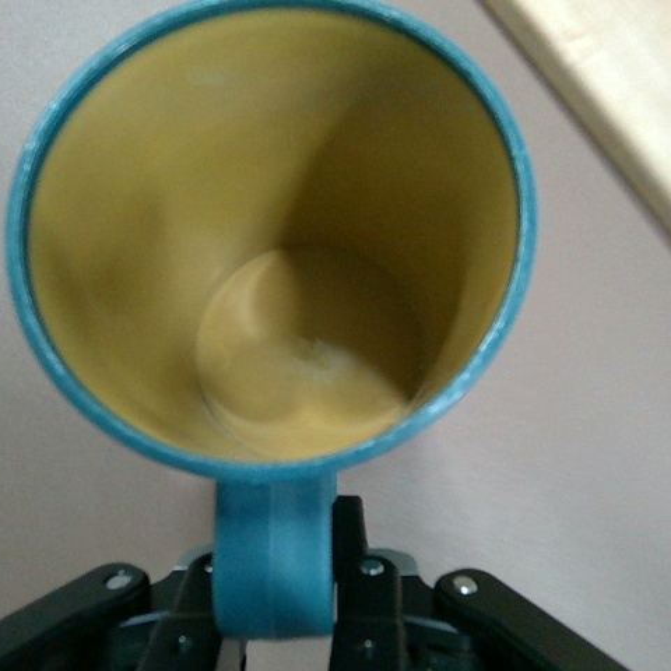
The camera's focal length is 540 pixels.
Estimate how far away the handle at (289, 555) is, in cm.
9.7
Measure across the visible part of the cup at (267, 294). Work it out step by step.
Actual span ~ 8.0 cm
Endpoints: (23, 149), (451, 404)
Span in pixels = sqrt((451 - 23)**2 + (404 - 149)**2) = 498 px
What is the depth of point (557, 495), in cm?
20.9
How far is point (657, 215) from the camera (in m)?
0.243
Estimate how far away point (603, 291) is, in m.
0.231
